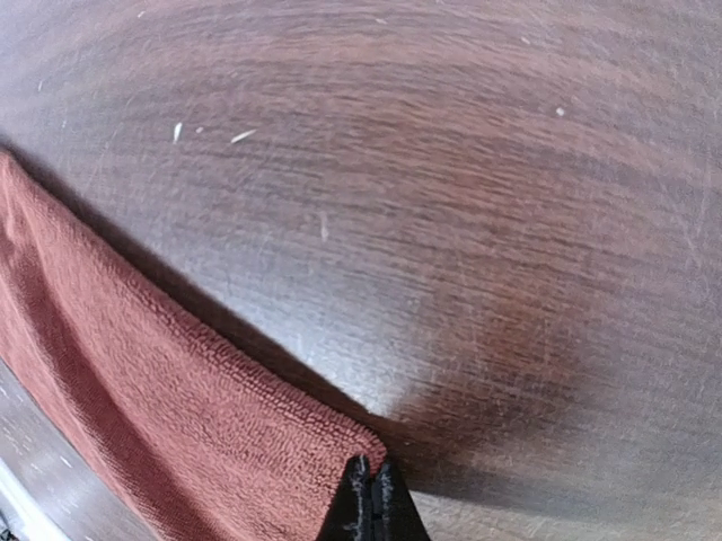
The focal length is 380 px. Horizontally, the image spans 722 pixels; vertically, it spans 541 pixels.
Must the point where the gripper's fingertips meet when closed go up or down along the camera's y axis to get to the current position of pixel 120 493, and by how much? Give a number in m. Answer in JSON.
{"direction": "down", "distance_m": 0.043}

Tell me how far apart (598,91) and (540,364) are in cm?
5.9

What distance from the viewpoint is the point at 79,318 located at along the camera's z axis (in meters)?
0.117

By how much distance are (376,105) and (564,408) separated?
7.9 cm

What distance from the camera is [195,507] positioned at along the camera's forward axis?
121 mm

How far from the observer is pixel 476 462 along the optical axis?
0.084m

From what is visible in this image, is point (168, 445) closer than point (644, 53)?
No

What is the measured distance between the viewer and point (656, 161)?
0.060m

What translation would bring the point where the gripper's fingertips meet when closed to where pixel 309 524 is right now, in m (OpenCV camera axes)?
(-0.020, 0.026, 0.009)

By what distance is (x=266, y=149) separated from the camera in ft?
0.280

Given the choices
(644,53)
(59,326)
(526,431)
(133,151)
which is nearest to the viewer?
(644,53)

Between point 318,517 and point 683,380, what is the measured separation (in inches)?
4.19

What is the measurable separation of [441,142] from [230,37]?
62 mm

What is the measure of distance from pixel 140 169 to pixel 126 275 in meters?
0.033

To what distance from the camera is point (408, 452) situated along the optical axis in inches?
3.53

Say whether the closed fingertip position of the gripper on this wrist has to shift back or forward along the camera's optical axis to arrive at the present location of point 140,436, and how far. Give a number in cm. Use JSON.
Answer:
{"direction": "forward", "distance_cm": 2.8}

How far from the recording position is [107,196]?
0.107 metres

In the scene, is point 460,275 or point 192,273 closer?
point 460,275

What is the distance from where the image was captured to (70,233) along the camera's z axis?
10.8cm

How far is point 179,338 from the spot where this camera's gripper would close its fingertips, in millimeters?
64

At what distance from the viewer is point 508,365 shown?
78 millimetres

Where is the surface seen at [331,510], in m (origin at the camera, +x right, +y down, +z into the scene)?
(-0.007, 0.049, 0.066)

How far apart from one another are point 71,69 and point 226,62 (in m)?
0.087

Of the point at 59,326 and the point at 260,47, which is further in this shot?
the point at 59,326

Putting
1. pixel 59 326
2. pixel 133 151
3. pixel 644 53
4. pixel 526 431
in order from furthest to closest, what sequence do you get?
pixel 59 326
pixel 133 151
pixel 526 431
pixel 644 53

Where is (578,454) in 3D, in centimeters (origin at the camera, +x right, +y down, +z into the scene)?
(5.2, 4.6, 7.6)

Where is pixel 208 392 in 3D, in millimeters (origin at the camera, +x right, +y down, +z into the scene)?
(-45, 36, 99)
